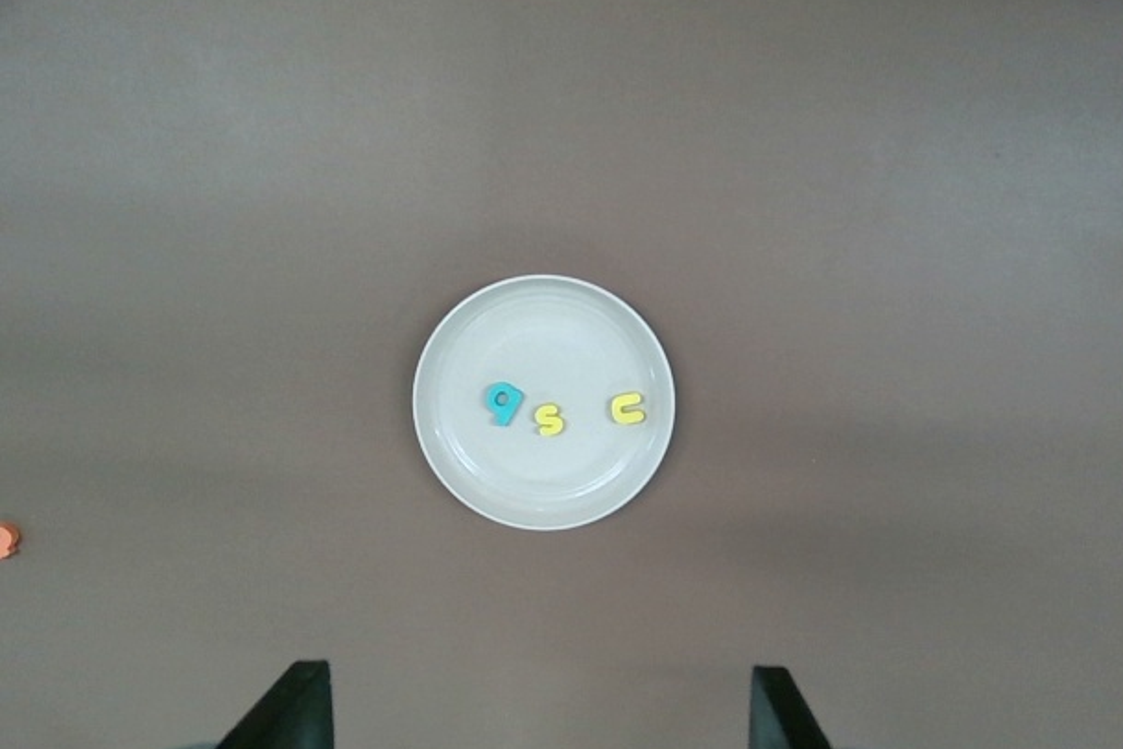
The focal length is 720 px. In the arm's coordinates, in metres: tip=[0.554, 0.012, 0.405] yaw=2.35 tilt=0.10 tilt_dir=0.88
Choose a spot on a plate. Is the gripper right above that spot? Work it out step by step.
Plate: pixel (543, 380)
Going straight down, the gripper lands at: (569, 386)
Gap right in the picture ≈ -0.021 m
Gap up in the picture ≈ 0.006 m
Picture right, in the arm's axes = (cos(yaw), sin(yaw)) = (cos(2.35), sin(2.35)) = (-0.703, 0.711)
Picture up, in the arm's axes = (-sin(yaw), cos(yaw)) = (-0.711, -0.703)
Move = gap right * picture right + gap up * picture up = -0.021 * (-0.703, 0.711) + 0.006 * (-0.711, -0.703) = (0.010, -0.019) m
Target = tip + move = (0.554, 0.012) + (0.010, -0.019) = (0.564, -0.007) m
Length of the move = sqrt(0.010^2 + (-0.019)^2) = 0.021 m
Lined up (within 0.02 m)? 0.021 >= 0.02, so no
